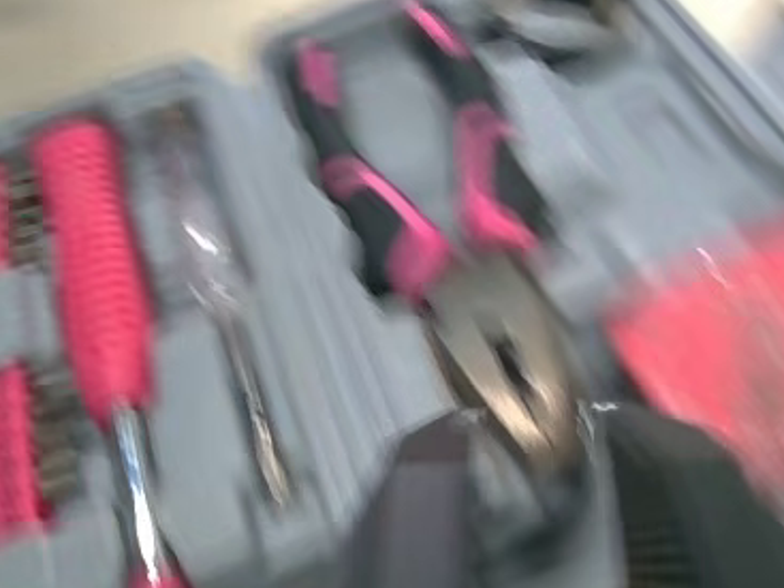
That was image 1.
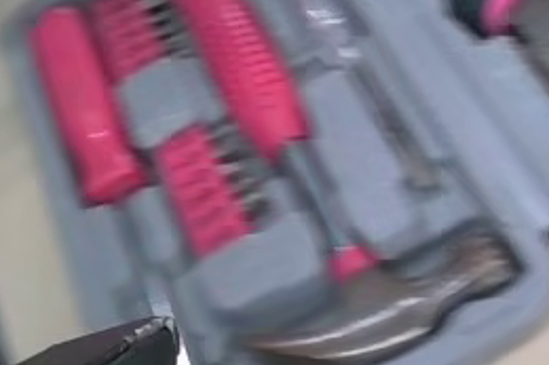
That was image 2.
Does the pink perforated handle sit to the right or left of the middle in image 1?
left
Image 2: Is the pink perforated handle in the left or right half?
left
